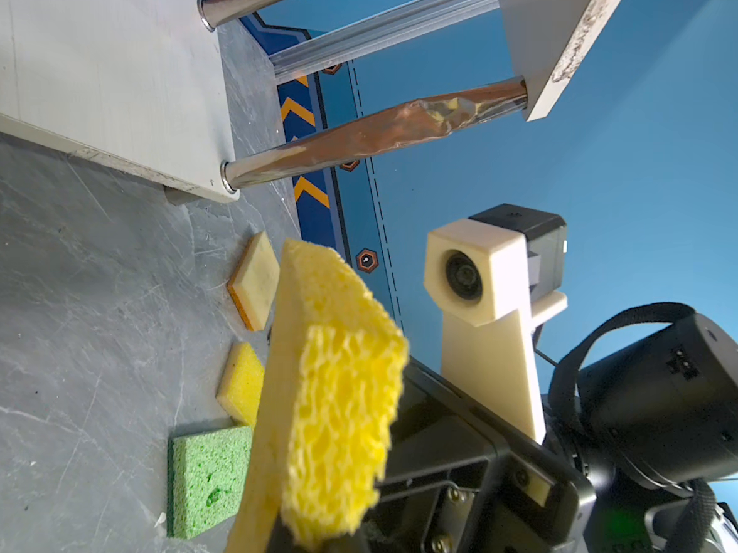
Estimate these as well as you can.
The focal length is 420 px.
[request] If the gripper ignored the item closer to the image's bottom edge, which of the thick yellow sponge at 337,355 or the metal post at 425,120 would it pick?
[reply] the metal post
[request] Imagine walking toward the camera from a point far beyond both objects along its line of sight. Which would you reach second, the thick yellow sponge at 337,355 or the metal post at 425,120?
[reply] the thick yellow sponge
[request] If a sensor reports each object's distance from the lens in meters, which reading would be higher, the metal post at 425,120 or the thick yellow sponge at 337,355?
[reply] the metal post
